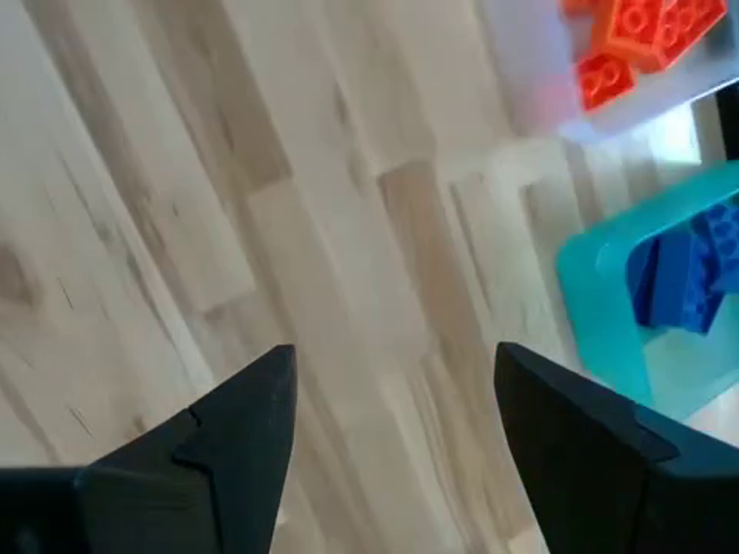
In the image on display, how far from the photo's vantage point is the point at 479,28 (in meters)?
0.305

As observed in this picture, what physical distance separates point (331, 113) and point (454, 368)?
0.180m

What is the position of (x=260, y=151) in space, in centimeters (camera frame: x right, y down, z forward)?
(-6.0, -6.9, 27.1)

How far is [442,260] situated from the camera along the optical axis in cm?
32.0

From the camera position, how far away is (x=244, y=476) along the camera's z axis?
7.0 cm

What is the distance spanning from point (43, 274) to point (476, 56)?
27.3 cm

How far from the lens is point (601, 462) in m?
0.069

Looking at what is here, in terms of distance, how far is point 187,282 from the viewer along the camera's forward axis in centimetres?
26.7

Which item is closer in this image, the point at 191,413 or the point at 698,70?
the point at 191,413

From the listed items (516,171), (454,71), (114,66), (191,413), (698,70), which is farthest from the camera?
(698,70)

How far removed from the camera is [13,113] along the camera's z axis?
229mm

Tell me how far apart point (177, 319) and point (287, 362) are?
194mm

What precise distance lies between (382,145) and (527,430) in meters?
0.231

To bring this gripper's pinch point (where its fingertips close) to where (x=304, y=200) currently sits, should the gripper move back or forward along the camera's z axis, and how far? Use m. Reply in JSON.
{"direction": "forward", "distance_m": 0.174}

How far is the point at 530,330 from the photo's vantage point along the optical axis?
1.151 feet

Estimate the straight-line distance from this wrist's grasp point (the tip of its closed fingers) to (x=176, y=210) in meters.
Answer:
0.194

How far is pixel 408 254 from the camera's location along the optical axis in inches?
12.23

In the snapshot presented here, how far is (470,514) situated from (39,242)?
1.058 ft

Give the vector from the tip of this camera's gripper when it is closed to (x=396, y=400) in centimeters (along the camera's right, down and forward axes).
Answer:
(1.0, 6.1, 21.3)

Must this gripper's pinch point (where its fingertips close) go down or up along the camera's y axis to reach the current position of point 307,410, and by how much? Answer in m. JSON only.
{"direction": "down", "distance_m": 0.062}

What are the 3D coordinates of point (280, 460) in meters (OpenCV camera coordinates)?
(-0.016, 0.034, 0.090)

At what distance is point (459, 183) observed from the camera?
1.035ft

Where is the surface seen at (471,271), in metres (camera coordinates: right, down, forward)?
(0.066, -0.003, 0.328)

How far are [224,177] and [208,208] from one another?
0.019m

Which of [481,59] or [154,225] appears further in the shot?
[481,59]

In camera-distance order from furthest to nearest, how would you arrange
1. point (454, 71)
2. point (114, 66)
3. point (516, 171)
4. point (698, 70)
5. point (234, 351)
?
point (698, 70) → point (516, 171) → point (454, 71) → point (234, 351) → point (114, 66)

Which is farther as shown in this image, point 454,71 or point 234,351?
point 454,71
